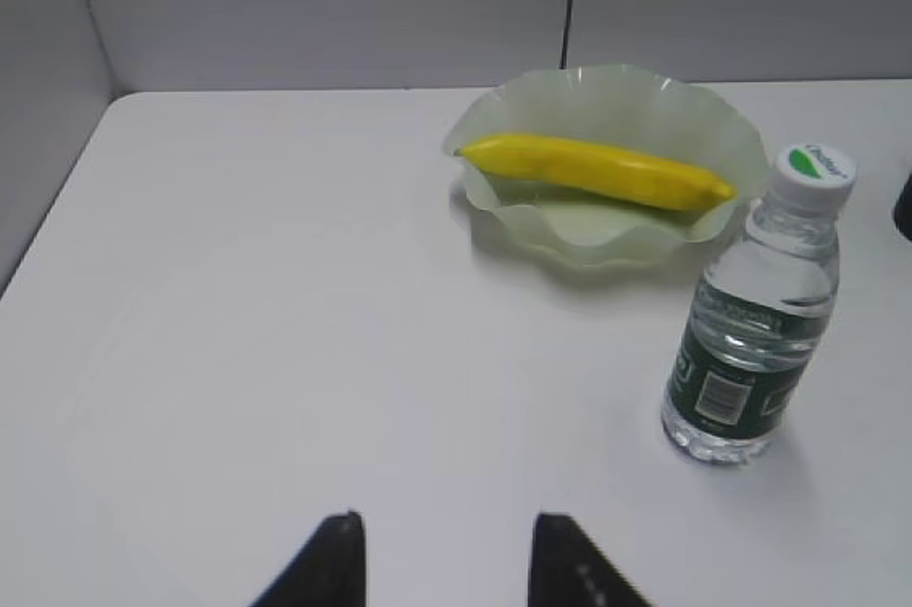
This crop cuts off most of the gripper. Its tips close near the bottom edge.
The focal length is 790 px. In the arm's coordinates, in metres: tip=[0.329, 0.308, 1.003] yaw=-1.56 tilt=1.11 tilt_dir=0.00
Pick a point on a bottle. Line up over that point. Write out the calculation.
Bottle: at (767, 294)
Spot straight below the gripper: below the image
Error right in the image ~ 0.144 m
Error up in the image ~ 0.199 m
Image right, in the arm's axes = (cos(yaw), sin(yaw)) = (cos(-1.56), sin(-1.56)) = (0.011, -1.000)
Image up, in the arm's axes = (-sin(yaw), cos(yaw)) = (1.000, 0.011)
Move = error right * image right + error up * image up = 0.144 * (0.011, -1.000) + 0.199 * (1.000, 0.011) = (0.201, -0.142) m
Target = tip + move = (0.329, 0.308) + (0.201, -0.142) = (0.530, 0.166) m
Length of the move = sqrt(0.201**2 + (-0.142)**2) = 0.246 m
Lined up before the move (within 0.02 m)? 0.246 >= 0.02, so no
